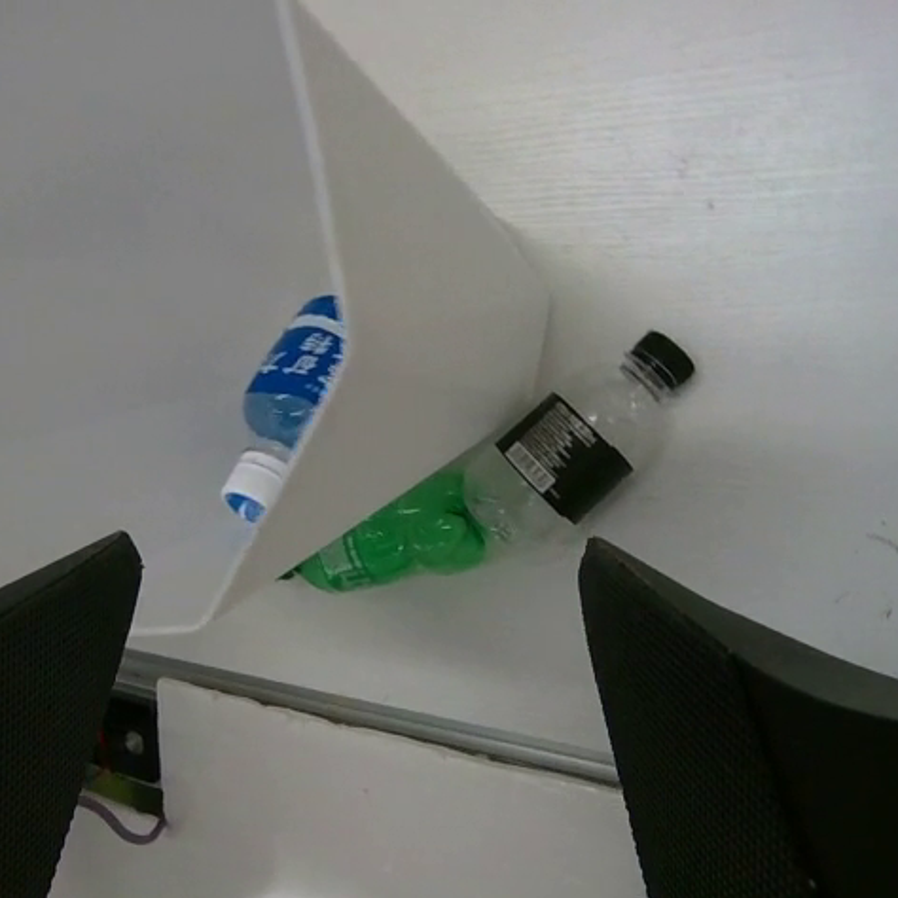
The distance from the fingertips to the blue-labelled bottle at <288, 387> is 184 mm.
